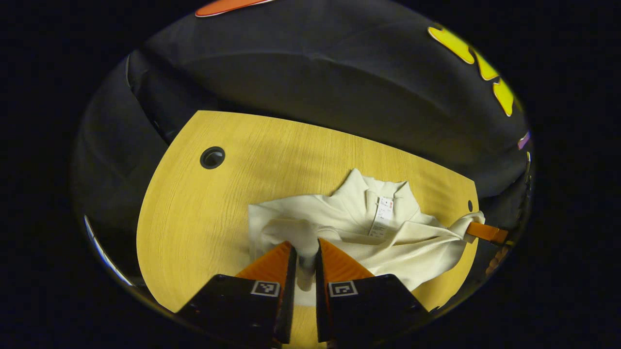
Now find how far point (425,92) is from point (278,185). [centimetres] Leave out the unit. 44.2
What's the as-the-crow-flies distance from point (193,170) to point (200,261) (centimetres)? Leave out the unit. 26.0
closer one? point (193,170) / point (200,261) point (200,261)
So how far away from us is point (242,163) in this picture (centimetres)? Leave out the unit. 35.2
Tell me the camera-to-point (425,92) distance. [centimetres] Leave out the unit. 23.9
